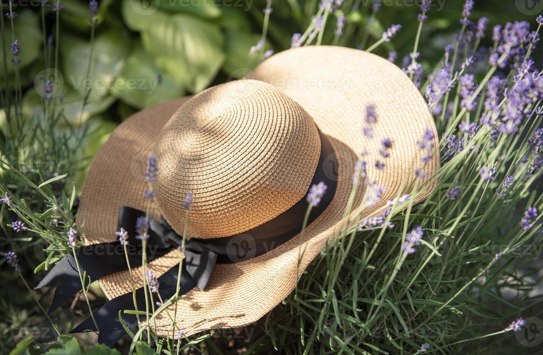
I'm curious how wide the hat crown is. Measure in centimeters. ~16.8 centimeters
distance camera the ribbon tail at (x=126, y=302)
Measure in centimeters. ~63.1 centimeters
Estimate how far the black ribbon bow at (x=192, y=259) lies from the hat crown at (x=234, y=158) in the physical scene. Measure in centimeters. ~12.3 centimeters
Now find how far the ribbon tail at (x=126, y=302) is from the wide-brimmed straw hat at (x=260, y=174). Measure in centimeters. ~18.5 centimeters
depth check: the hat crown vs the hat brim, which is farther The hat brim
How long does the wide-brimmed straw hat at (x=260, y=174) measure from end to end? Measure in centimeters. ~40.9 centimeters
